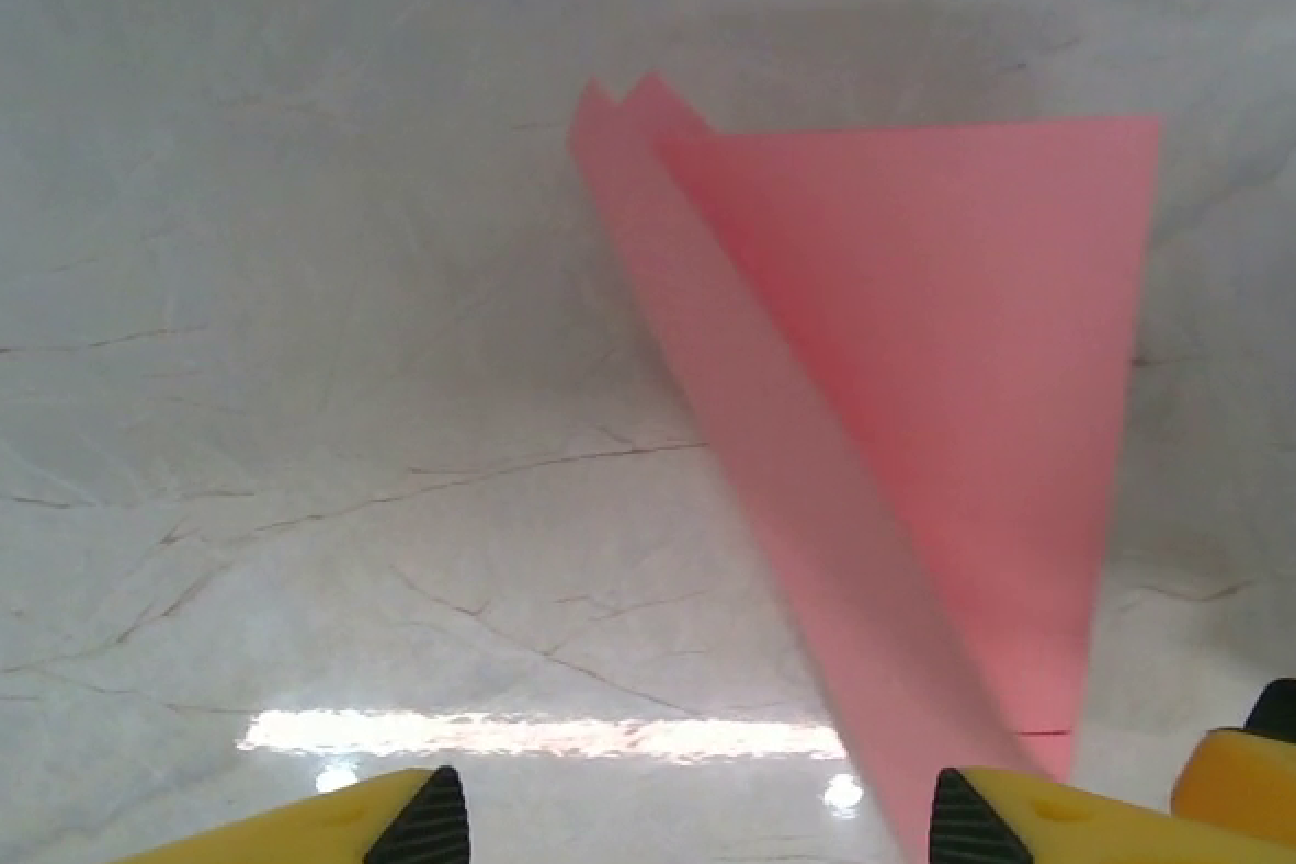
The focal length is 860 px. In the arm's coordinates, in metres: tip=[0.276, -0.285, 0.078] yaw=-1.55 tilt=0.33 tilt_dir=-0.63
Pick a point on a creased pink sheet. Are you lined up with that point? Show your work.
Creased pink sheet: at (893, 340)
Where the gripper would land: (621, 618)
Gap right in the image: about 0.049 m
Gap up in the image: about 0.048 m
Image right, in the arm's axes = (cos(yaw), sin(yaw)) = (cos(-1.55), sin(-1.55)) = (0.021, -1.000)
Image up, in the arm's axes = (-sin(yaw), cos(yaw)) = (1.000, 0.021)
Move = gap right * image right + gap up * image up = 0.049 * (0.021, -1.000) + 0.048 * (1.000, 0.021) = (0.049, -0.048) m
New position = tip + move = (0.276, -0.285) + (0.049, -0.048) = (0.325, -0.333) m
Length of the move = sqrt(0.049^2 + (-0.048)^2) = 0.069 m
Lined up (within 0.02 m)? 0.069 >= 0.02, so no
